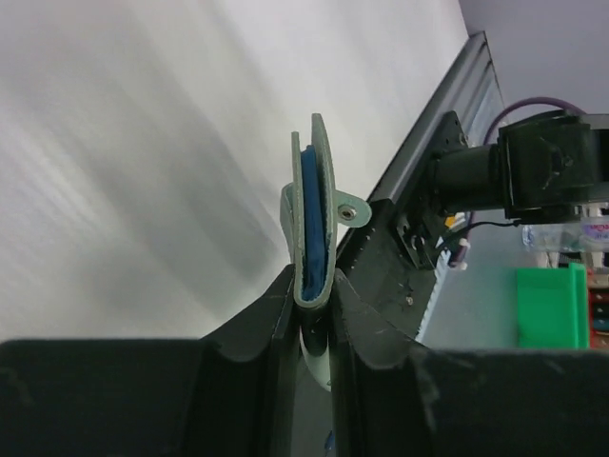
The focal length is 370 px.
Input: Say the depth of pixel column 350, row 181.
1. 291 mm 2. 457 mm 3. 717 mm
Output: 1
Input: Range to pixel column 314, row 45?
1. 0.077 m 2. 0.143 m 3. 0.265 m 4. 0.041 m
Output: 3
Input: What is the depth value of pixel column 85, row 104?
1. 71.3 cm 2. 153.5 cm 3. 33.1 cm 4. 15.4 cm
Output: 4
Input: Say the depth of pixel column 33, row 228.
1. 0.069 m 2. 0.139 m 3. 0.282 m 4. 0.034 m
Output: 2
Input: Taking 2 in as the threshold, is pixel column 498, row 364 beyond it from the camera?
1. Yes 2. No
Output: 2
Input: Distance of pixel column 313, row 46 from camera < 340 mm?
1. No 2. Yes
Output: 2
